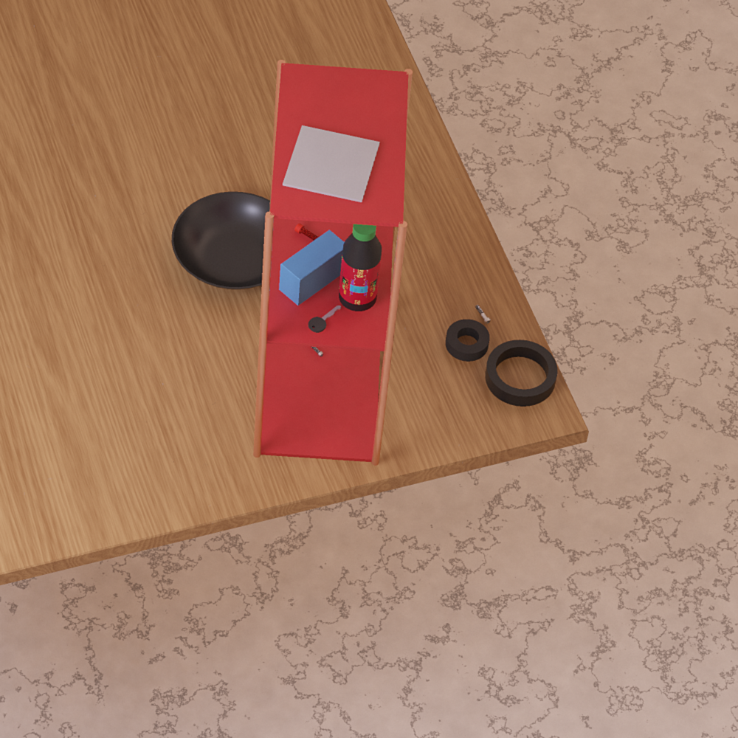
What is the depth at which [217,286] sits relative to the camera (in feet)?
12.41

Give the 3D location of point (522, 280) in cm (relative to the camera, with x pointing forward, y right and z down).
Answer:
(503.2, 29.4, -16.9)

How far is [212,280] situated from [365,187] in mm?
598

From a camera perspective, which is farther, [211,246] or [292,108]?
[211,246]

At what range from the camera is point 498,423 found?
371.6cm

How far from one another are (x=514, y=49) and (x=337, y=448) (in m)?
1.93

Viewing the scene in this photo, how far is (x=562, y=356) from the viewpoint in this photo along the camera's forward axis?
4927mm

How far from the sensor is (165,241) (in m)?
3.88

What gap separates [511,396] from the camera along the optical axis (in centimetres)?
372.2

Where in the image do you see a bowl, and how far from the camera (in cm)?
(223,239), 388.2 cm

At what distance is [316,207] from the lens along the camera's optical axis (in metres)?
3.26

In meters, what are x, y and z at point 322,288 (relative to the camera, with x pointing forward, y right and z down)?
(3.508, -0.062, -0.107)

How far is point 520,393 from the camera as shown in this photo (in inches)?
146.47

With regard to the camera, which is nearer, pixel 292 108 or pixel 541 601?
pixel 292 108

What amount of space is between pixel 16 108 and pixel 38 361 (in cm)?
48.9

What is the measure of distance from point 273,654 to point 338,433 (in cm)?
91.7

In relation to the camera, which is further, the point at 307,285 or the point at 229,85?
the point at 229,85

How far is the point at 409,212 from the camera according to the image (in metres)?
3.94
